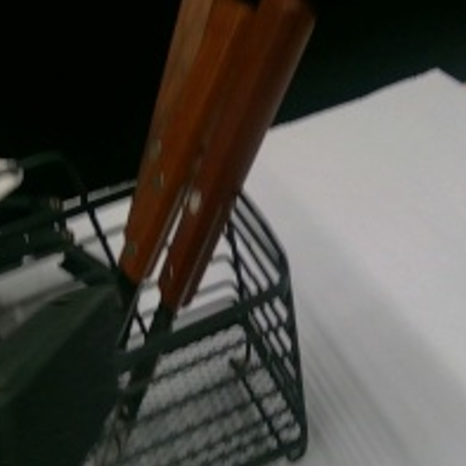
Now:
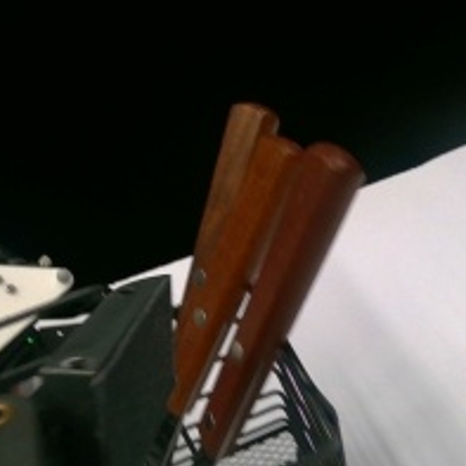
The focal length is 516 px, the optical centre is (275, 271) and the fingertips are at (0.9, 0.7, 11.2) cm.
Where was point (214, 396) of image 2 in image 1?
[174, 247]
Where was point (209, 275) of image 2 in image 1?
[166, 144]
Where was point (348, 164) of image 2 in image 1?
[303, 5]
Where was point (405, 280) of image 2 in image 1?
[352, 199]
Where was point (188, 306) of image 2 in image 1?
[145, 178]
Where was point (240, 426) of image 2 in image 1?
[195, 284]
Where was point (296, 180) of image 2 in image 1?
[253, 26]
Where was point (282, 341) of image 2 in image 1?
[237, 189]
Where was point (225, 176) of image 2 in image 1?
[182, 46]
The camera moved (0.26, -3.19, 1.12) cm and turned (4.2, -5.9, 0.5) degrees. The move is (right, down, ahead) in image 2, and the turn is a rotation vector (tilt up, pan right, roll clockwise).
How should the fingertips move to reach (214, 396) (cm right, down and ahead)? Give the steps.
Match in image 1: (174, 247)
Lens distortion: small
With the camera's turn undone = (174, 247) rotated by (-4.2, 5.9, -0.5) degrees = (228, 286)
Disparity in y = 286 − 396 = -110 px
Pixels from centre = 286 − 271 = 15 px
Depth = (focal length × move down − pixels from centre × move ahead) ÷ disparity = (516 × (-3.19) − 15 × 1.12) ÷ (-110) = (-1646.04 − 16.8) ÷ (-110) = -1662.84 ÷ (-110) = 15.1 cm
Right of the camera = (x − centre x) × depth ÷ focal length = (214 − 275) × 15.1 ÷ 516 = -1.8 cm
Down from the camera = (y − centre y) × depth ÷ focal length = (396 − 271) × 15.1 ÷ 516 = 3.7 cm
Offset = (right, down, depth) − fingertips = (-1.8, 3.7, 15.1) − (0.9, 0.7, 11.2) = (-2.7, 3.0, 3.9) cm
Between the fingers? no
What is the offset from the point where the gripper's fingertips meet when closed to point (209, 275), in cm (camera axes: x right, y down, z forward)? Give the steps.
Match in image 1: (166, 144)
Lens distortion: small
With the camera's turn undone = (166, 144) rotated by (-4.2, 5.9, -0.5) degrees = (221, 186)
Disparity in y = 186 − 275 = -89 px
Pixels from centre = 186 − 271 = -85 px
Depth = (focal length × move down − pixels from centre × move ahead) ÷ disparity = (516 × (-3.19) − (-85) × 1.12) ÷ (-89) = (-1646.04 − (-95.2)) ÷ (-89) = -1550.84 ÷ (-89) = 17.4 cm
Right of the camera = (x − centre x) × depth ÷ focal length = (209 − 275) × 17.4 ÷ 516 = -2.2 cm
Down from the camera = (y − centre y) × depth ÷ focal length = (275 − 271) × 17.4 ÷ 516 = 0.1 cm
Offset = (right, down, depth) − fingertips = (-2.2, 0.1, 17.4) − (0.9, 0.7, 11.2) = (-3.1, -0.6, 6.2) cm
Between the fingers? no
